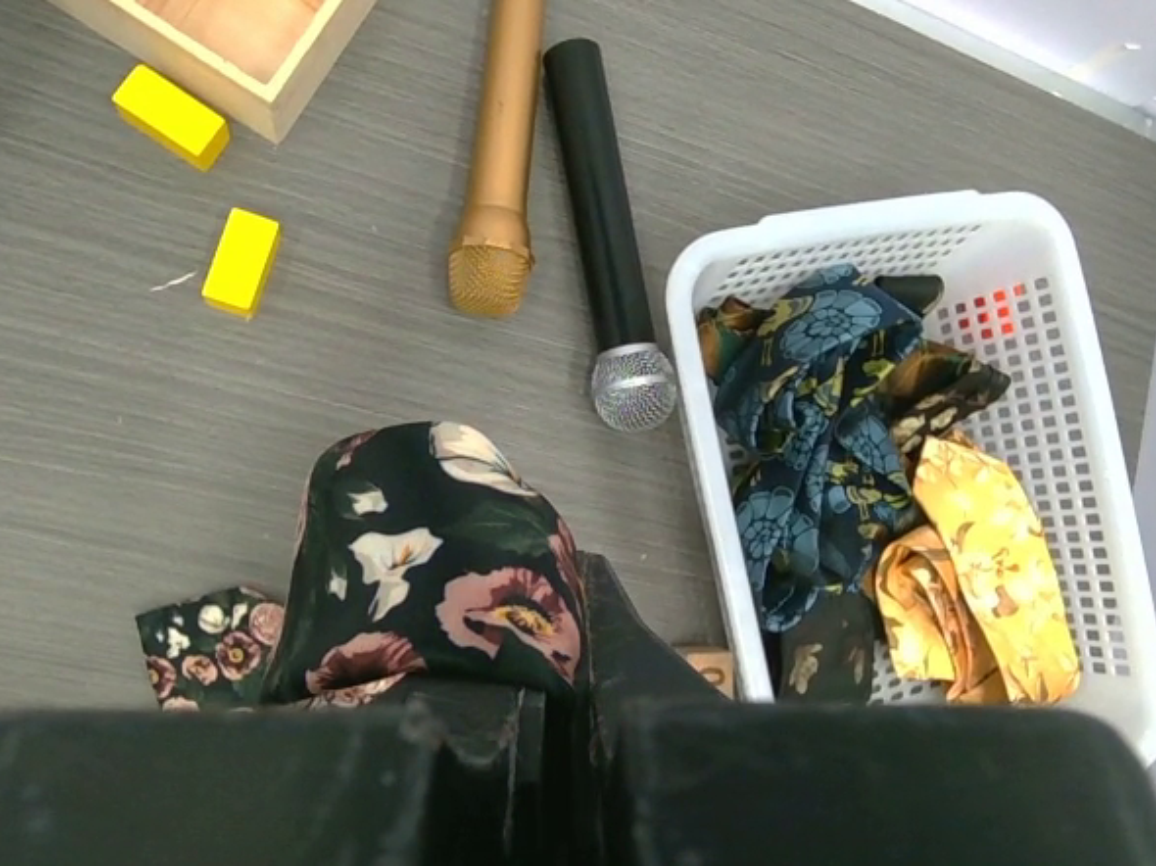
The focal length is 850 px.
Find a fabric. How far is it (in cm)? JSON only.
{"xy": [825, 500], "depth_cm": 48.8}
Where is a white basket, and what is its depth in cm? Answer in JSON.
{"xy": [1010, 314], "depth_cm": 53.0}
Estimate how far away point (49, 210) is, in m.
0.444
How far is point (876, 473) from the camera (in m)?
0.497
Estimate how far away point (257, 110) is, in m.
0.442
